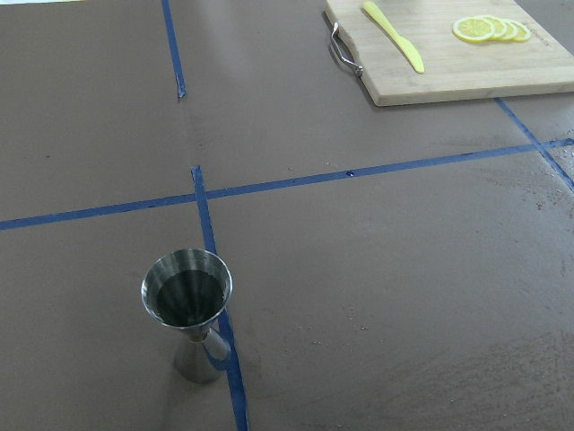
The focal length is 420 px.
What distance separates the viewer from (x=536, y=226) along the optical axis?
1.385 ft

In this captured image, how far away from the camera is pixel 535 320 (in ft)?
1.178

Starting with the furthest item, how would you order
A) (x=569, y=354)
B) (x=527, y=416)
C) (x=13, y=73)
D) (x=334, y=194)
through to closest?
1. (x=13, y=73)
2. (x=334, y=194)
3. (x=569, y=354)
4. (x=527, y=416)

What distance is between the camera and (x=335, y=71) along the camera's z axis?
0.556 metres

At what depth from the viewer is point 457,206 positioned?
43.0 cm

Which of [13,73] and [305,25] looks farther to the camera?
[305,25]

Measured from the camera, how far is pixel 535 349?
0.343 metres

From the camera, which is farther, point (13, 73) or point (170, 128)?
point (13, 73)

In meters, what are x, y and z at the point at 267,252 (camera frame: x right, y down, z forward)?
(-0.018, 0.032, 0.378)

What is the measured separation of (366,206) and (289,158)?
0.099m

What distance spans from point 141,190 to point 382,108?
0.303 m

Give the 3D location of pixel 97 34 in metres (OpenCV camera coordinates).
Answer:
(-0.257, -0.247, 0.561)

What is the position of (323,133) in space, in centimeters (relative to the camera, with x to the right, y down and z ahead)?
(4.1, -9.7, 48.1)

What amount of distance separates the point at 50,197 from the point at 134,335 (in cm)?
17.0

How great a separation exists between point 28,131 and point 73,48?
0.157 m

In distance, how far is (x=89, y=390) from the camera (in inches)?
11.70

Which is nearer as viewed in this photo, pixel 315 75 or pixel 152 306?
pixel 152 306

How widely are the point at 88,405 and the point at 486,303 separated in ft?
1.075

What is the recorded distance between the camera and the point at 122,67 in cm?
52.2

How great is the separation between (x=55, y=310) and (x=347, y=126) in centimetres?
35.2

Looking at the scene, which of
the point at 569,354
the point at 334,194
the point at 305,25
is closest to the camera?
the point at 569,354

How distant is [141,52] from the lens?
1.787 feet

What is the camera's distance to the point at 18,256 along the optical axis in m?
0.356
